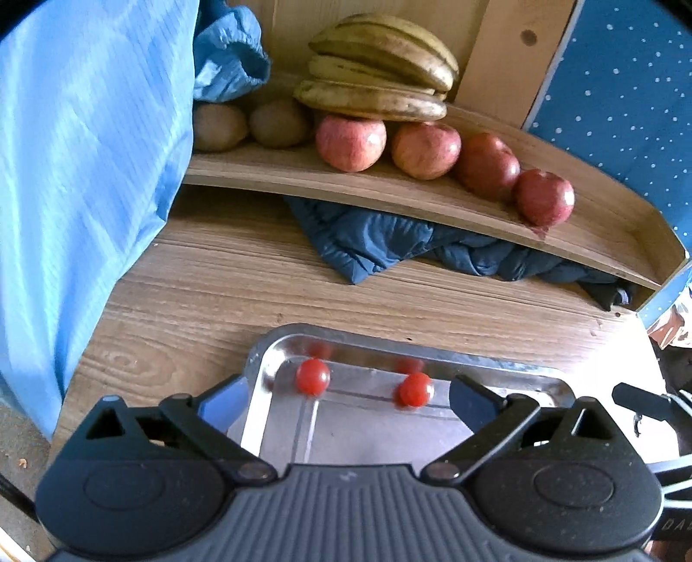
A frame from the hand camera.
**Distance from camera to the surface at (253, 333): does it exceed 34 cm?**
no

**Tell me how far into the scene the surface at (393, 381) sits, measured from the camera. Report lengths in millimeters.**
239 mm

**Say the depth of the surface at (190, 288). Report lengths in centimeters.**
25.7 cm

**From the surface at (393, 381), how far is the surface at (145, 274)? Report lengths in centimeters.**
24.1 cm

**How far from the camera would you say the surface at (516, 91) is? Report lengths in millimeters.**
261 mm

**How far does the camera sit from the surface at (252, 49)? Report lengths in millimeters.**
211 mm

